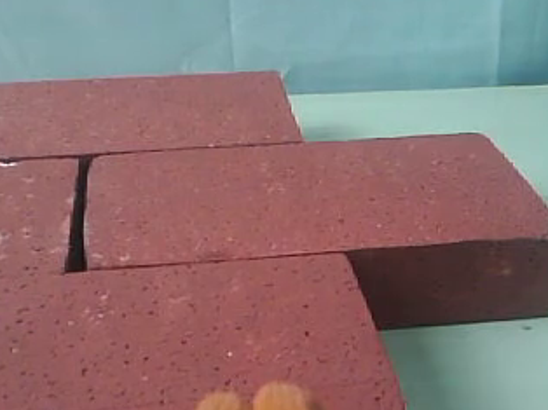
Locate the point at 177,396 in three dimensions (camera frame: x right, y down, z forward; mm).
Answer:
(-36, 72, 318)

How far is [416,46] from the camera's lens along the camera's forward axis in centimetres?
69.8

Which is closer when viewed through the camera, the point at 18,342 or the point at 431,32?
the point at 18,342

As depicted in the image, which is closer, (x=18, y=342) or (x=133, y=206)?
(x=18, y=342)

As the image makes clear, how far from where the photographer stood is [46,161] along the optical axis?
18.99 inches

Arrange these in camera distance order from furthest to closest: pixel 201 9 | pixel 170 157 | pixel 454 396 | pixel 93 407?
pixel 201 9 → pixel 170 157 → pixel 454 396 → pixel 93 407

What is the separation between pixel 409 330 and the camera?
1.422ft

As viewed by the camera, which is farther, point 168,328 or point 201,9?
point 201,9

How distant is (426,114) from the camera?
66.2 cm

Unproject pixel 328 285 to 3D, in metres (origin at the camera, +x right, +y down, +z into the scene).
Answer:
(0.024, 0.036, 0.381)

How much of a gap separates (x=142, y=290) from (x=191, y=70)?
354mm

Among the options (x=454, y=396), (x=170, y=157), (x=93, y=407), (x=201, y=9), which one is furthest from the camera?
(x=201, y=9)

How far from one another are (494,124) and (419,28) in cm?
10.4

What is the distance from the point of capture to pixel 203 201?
44.5cm

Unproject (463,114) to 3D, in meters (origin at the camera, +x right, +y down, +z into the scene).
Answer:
(0.144, -0.069, 0.662)

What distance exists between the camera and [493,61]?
709mm

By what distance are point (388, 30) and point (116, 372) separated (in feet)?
1.447

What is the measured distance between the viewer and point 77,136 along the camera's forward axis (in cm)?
51.1

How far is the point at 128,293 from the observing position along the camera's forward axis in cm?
37.3

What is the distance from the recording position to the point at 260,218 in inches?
16.91

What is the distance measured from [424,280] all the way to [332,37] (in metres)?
0.321

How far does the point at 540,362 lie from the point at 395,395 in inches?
4.85

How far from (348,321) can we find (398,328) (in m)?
0.083
